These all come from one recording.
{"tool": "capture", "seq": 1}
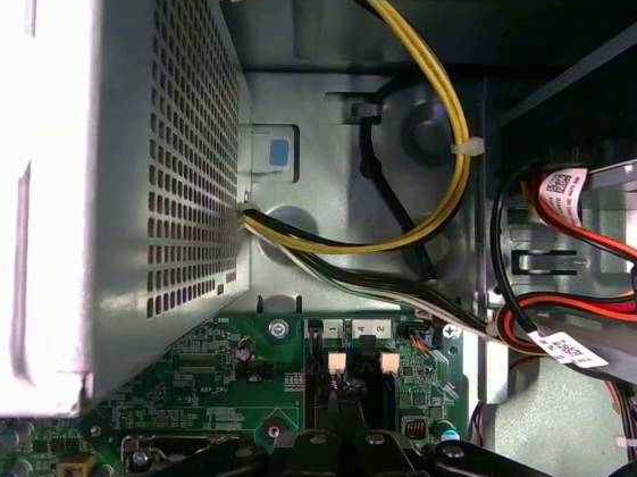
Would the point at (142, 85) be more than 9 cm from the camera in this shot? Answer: no
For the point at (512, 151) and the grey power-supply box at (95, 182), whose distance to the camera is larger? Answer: the point at (512, 151)
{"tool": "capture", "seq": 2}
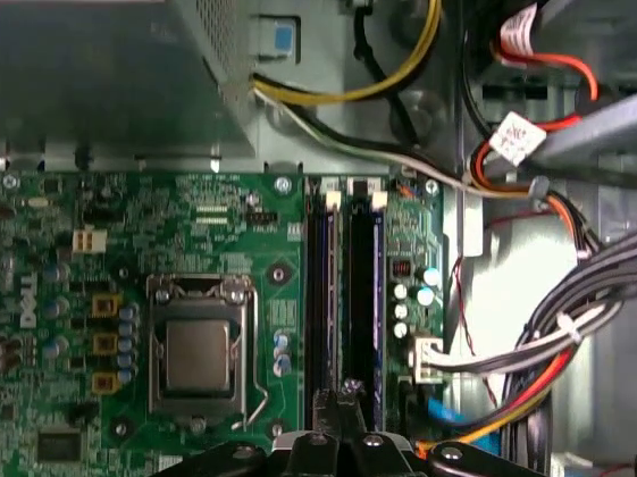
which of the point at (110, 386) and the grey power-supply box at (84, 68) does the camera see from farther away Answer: the point at (110, 386)
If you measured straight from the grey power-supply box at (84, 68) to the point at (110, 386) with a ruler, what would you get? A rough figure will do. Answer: roughly 16 cm
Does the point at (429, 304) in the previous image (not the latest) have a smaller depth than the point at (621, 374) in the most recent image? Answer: yes
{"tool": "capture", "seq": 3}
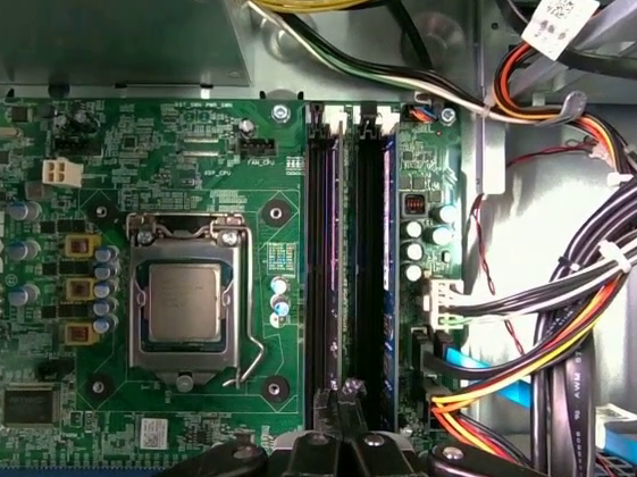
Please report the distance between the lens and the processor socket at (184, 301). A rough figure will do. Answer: roughly 19 cm
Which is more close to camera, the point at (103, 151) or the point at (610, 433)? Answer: the point at (610, 433)
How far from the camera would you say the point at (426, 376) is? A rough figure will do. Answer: roughly 19 cm
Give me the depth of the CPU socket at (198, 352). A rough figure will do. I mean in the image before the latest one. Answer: roughly 21 cm
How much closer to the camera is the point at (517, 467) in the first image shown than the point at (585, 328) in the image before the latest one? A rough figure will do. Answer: 7 cm
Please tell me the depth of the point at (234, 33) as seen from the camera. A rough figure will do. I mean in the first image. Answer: roughly 17 cm
